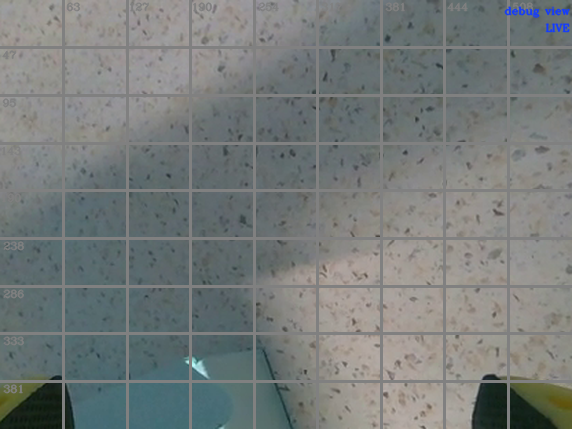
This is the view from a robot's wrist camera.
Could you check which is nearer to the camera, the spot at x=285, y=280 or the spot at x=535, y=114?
the spot at x=535, y=114

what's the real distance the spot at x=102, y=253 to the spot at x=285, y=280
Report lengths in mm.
111 mm

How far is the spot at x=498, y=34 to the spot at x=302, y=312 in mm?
117 mm

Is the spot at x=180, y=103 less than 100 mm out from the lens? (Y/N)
N

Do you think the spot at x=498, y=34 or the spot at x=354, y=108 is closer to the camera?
the spot at x=498, y=34

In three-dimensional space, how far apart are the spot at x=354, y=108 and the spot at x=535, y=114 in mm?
61 mm

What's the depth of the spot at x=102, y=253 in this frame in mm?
271 mm

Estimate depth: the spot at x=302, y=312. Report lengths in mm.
205 mm

